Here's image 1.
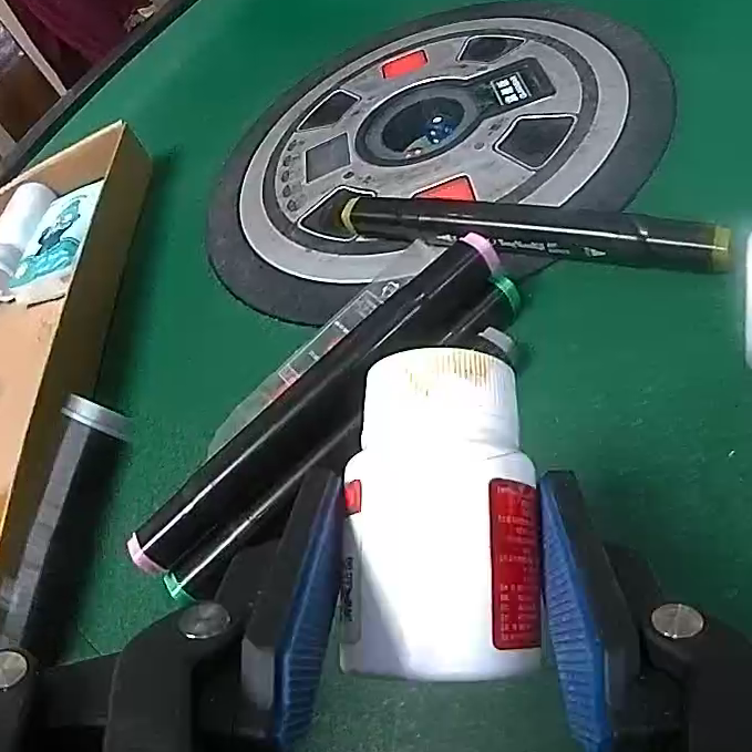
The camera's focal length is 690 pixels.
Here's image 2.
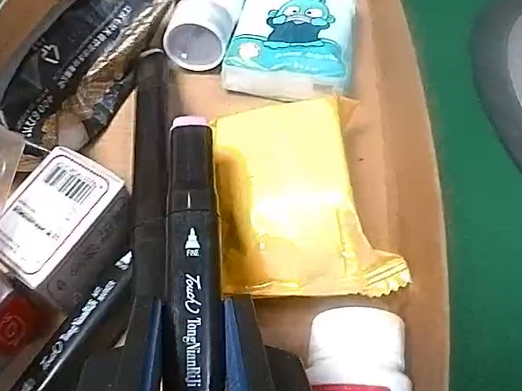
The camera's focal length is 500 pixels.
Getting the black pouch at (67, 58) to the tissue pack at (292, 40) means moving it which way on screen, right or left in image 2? right
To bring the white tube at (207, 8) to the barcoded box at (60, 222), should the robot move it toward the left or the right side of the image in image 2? left
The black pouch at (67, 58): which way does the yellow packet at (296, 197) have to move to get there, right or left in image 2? left
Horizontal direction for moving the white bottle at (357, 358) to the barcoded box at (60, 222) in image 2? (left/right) left
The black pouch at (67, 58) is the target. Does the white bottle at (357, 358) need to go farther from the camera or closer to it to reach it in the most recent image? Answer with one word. farther
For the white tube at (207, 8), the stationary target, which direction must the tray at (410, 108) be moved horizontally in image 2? left
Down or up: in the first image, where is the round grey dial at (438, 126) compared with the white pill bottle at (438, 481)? up
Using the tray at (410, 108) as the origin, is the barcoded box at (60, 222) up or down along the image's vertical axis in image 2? down
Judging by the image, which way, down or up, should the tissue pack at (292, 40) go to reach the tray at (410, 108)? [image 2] down
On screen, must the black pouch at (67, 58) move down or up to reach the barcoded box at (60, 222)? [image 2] down
